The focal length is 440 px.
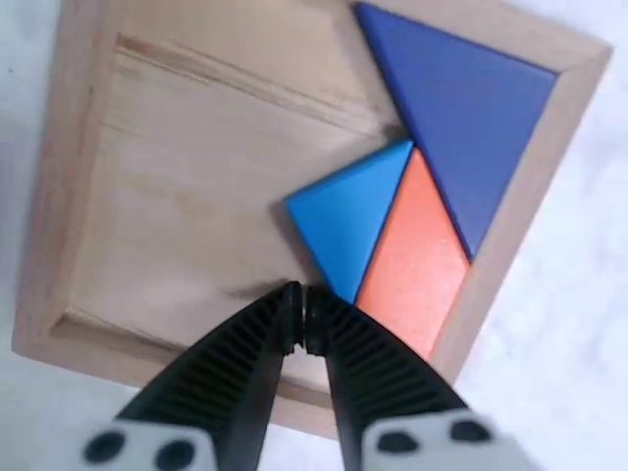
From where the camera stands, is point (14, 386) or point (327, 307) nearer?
point (327, 307)

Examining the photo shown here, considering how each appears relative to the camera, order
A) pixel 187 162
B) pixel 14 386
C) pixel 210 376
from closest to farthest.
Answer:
pixel 210 376 → pixel 187 162 → pixel 14 386

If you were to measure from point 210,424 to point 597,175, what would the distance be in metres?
0.11

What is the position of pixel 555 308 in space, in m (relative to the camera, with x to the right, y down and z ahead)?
(0.063, 0.020, 0.121)

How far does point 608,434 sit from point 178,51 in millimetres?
159

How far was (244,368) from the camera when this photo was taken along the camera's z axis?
94 mm

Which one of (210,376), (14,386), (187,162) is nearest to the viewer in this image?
(210,376)

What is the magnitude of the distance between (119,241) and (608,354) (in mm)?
138

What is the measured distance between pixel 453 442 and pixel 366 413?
0.66 inches

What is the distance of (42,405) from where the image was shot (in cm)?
13.5

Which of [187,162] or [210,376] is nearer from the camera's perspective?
[210,376]

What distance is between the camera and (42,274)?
4.68 inches

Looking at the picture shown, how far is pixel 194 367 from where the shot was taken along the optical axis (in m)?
0.09

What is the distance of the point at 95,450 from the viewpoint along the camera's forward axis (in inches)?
2.80

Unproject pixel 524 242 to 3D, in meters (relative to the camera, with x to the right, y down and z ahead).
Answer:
(0.053, 0.002, 0.116)

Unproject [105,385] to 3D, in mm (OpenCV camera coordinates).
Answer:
(-65, 44, 132)

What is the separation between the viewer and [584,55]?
3.85 inches

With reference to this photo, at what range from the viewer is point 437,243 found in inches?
4.26

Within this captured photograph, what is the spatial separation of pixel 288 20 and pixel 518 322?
0.10 meters

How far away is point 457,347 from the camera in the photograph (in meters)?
0.12

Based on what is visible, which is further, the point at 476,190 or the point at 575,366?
the point at 575,366

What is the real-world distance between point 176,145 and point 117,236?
3.0 centimetres

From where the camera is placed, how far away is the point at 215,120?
0.356 ft
